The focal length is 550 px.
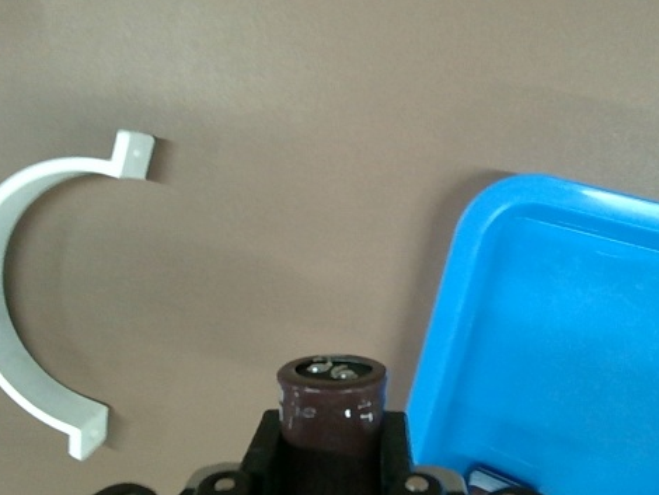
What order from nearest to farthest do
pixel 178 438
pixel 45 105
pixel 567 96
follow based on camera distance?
pixel 567 96
pixel 45 105
pixel 178 438

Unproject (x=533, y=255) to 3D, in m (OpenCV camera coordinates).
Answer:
(0.109, 0.004, 0.284)

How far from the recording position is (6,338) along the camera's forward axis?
348mm

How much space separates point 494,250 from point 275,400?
15.7 cm

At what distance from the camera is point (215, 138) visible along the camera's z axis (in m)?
0.309

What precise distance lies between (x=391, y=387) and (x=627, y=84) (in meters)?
0.205

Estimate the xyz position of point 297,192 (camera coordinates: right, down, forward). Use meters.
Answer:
(-0.017, -0.030, 0.305)

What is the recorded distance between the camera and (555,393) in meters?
0.294

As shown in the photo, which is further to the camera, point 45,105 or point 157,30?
point 45,105

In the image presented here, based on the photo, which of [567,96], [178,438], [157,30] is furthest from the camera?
[178,438]

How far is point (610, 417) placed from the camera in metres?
0.290

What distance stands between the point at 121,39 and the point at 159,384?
0.204 meters

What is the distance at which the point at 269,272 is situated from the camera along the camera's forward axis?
31.7cm

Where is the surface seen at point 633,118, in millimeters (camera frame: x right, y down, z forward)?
(154, -66, 265)

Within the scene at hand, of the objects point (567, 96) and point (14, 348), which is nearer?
point (567, 96)

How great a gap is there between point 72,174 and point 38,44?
0.077m

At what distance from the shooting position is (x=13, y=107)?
331 mm

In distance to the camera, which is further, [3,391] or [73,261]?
[3,391]

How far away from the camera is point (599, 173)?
0.894ft

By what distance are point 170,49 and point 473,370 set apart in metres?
0.245

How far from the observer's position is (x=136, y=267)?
332 mm

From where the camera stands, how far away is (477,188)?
0.938 ft

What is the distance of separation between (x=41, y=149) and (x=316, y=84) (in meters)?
0.169
